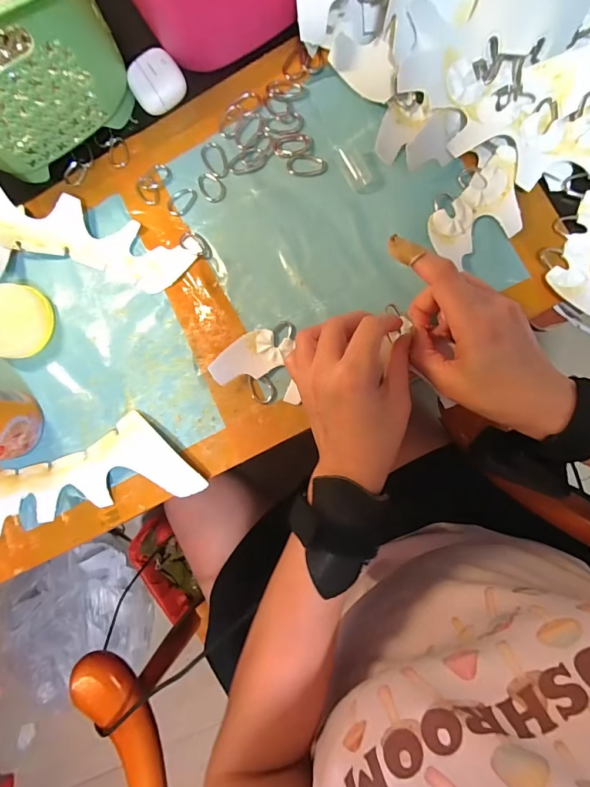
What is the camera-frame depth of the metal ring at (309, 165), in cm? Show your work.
Opposite edges: (286, 168), (327, 164)
Real span parallel to the image plane ≈ 3.6 cm
Apparent span = √((327 − 286)² + (168 − 164)²) = 41 px
Focal length ≈ 380 px
Distance = focal length × real span / apparent span = 380 × 3.6 / 41 = 33.4 cm
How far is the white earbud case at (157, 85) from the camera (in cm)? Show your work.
Opposite edges: (138, 55), (175, 107)
Real span parallel to the image plane ≈ 5.7 cm
Apparent span = √((175 − 138)² + (107 − 55)²) = 64 px
Distance = focal length × real span / apparent span = 380 × 5.7 / 64 = 33.8 cm
